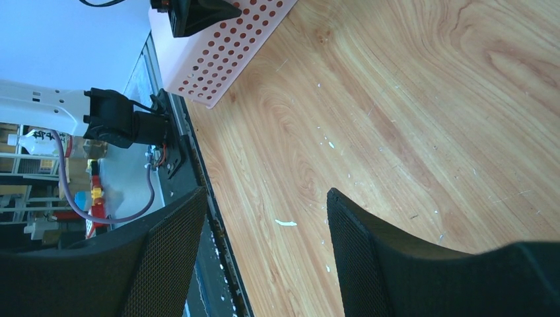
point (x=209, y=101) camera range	447 millimetres
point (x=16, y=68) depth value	662 millimetres
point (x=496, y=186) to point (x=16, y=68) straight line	926 millimetres
